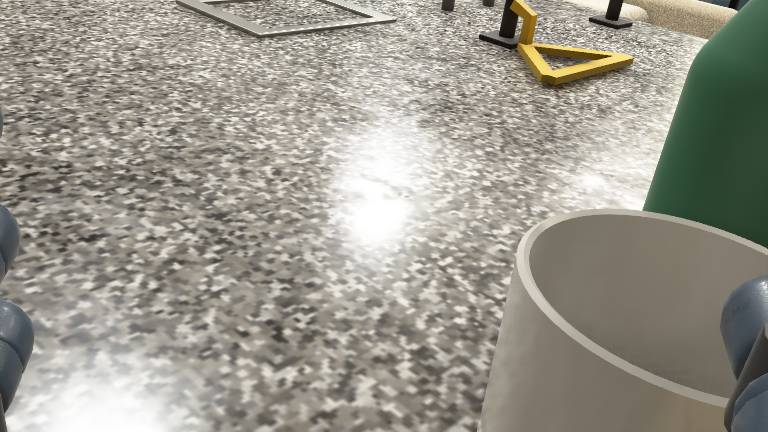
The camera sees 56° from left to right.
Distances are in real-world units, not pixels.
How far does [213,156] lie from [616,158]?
1.053ft

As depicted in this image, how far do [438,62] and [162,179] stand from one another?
0.405 meters

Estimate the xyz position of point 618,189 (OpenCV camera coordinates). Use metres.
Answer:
(0.173, -0.020, 0.530)

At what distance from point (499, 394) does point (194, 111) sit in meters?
0.401

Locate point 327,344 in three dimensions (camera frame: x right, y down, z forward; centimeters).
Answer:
(-2.6, 5.9, 32.8)

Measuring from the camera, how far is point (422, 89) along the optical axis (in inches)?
26.89

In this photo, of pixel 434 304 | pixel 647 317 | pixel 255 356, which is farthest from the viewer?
pixel 434 304

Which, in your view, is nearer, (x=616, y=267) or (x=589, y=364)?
(x=589, y=364)

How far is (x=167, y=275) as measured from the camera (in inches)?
14.16

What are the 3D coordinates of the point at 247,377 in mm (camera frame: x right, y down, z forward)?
(-57, 68, 302)

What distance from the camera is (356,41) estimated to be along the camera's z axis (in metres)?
0.809

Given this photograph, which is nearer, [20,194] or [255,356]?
[255,356]

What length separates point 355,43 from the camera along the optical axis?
80.0 centimetres

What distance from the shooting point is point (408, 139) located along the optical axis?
56.5 cm

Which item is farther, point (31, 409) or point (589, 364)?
point (31, 409)

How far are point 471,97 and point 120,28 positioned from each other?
0.366m

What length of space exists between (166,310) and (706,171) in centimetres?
25.7

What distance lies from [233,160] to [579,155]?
27.7 centimetres

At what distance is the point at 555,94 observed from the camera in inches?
28.52

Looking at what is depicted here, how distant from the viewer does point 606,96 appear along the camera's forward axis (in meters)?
0.741

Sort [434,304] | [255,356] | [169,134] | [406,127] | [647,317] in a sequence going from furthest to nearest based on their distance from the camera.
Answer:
[406,127], [169,134], [434,304], [255,356], [647,317]

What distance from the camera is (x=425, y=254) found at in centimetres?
41.0

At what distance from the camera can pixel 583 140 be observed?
0.614 metres
